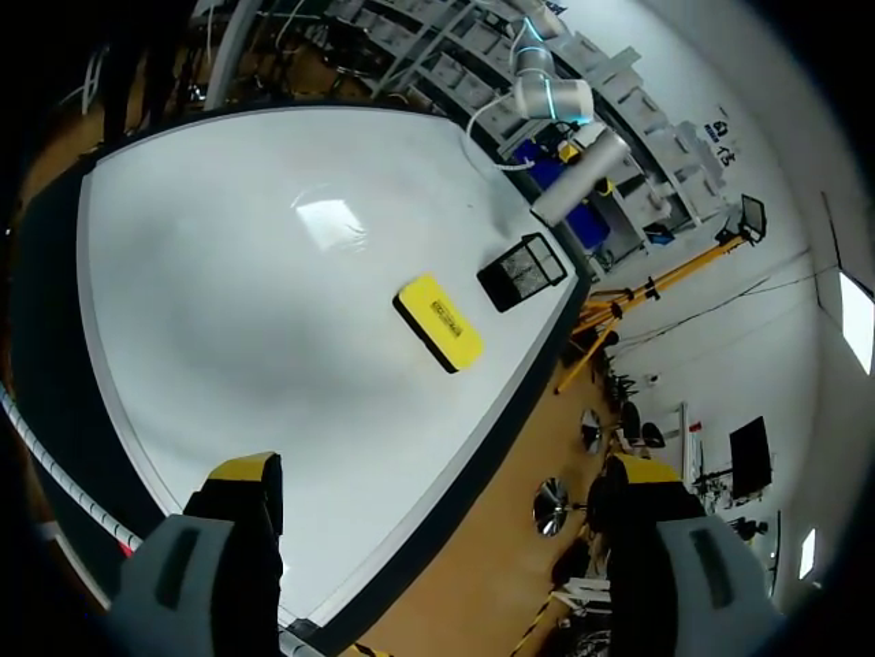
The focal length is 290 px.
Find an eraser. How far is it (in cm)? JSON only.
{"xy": [442, 323], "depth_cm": 31.2}
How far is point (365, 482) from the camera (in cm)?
22.0
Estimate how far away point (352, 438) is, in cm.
23.0
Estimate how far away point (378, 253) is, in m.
0.33
